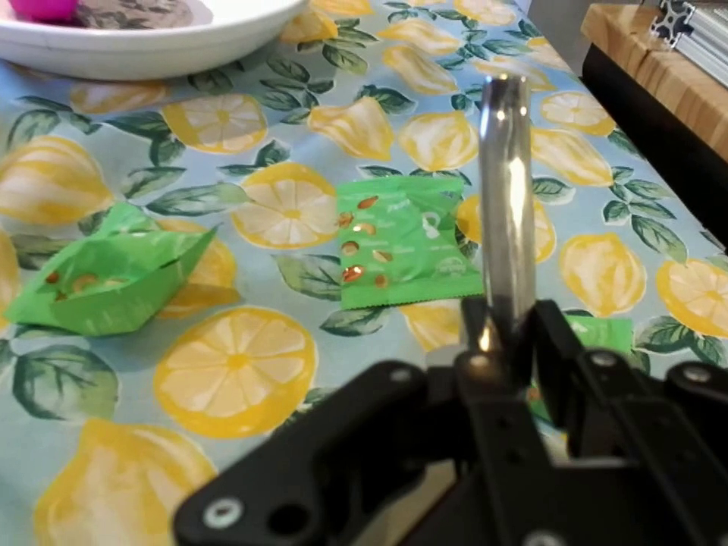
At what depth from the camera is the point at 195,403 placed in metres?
0.278

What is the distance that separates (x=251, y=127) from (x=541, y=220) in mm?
231

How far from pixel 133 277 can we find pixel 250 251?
0.075 metres

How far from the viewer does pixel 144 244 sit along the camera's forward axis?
28.9 centimetres

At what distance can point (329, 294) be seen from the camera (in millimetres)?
333

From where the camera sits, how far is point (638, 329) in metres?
0.343

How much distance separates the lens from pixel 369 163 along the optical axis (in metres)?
0.424

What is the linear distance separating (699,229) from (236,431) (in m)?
0.377

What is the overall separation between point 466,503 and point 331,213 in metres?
0.308

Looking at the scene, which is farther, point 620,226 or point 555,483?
point 620,226

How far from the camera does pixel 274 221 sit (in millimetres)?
369

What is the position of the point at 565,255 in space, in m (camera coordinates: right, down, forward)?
(0.142, -0.012, 0.382)

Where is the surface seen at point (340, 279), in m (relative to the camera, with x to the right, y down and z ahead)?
(-0.014, 0.004, 0.342)

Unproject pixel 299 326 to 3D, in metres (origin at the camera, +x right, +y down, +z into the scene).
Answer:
(-0.036, 0.030, 0.315)

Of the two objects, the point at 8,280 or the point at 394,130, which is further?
the point at 394,130

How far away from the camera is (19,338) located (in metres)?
0.291

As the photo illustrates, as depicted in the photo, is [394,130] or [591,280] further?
[394,130]

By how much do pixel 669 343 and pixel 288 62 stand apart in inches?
15.31

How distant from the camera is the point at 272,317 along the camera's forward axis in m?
0.317

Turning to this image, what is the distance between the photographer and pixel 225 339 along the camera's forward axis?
303mm

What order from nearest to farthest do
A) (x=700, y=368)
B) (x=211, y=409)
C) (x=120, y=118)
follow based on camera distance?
(x=700, y=368)
(x=211, y=409)
(x=120, y=118)

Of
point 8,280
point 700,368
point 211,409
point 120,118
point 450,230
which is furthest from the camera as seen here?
point 120,118
